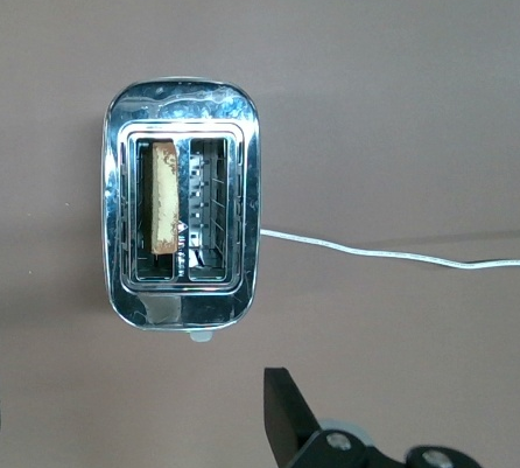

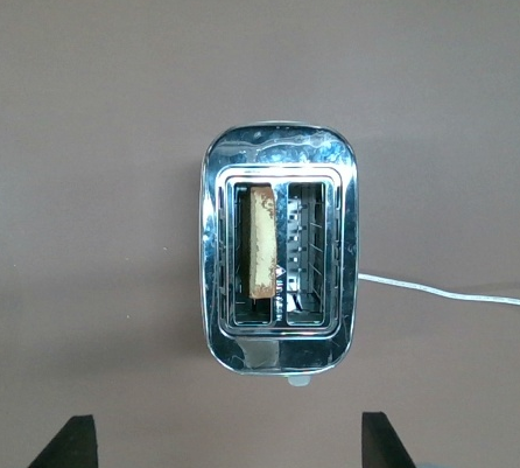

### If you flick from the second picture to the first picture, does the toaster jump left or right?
left

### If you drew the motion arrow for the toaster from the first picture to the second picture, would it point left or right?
right

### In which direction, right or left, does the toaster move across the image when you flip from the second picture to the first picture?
left

